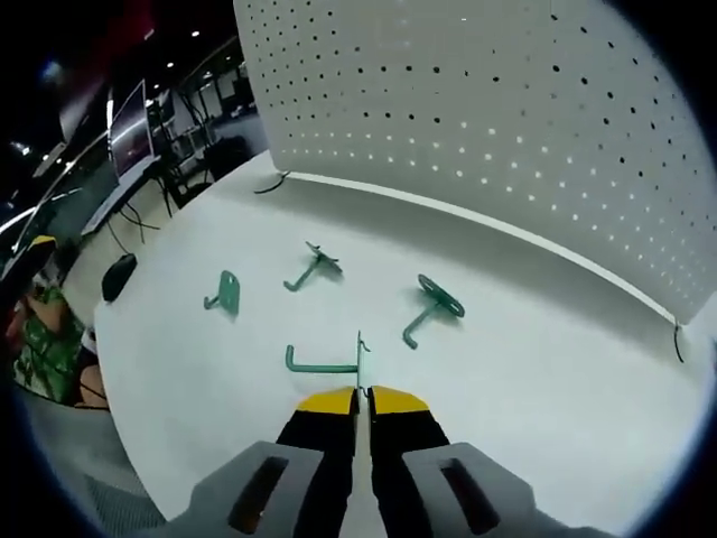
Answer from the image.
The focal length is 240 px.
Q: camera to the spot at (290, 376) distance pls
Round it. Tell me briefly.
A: Seen from the camera, the spot at (290, 376) lies at a depth of 15 centimetres.
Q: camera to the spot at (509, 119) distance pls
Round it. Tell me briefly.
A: Seen from the camera, the spot at (509, 119) lies at a depth of 14 centimetres.
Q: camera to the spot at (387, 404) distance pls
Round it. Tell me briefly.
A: Seen from the camera, the spot at (387, 404) lies at a depth of 9 centimetres.
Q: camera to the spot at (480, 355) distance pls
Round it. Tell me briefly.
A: Seen from the camera, the spot at (480, 355) lies at a depth of 14 centimetres.
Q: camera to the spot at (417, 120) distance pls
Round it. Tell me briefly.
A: Seen from the camera, the spot at (417, 120) lies at a depth of 19 centimetres.
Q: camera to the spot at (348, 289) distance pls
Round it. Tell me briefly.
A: Seen from the camera, the spot at (348, 289) lies at a depth of 19 centimetres.
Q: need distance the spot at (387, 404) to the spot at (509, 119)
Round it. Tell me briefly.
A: Straight-line distance, the spot at (387, 404) to the spot at (509, 119): 22 centimetres.
